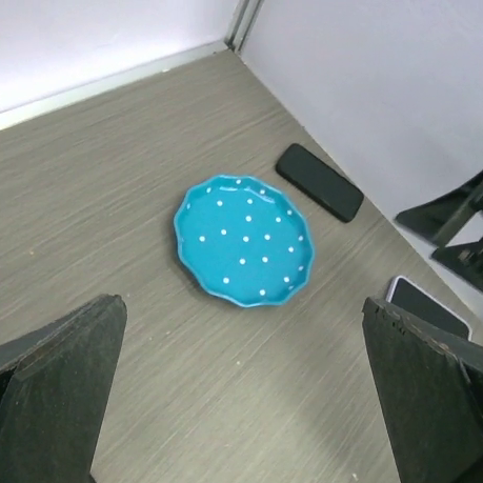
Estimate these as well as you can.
**Question:** Does the blue plate at (243, 236) lie closer than 83 cm to the tips of the claw? Reply YES or NO.
**Answer:** YES.

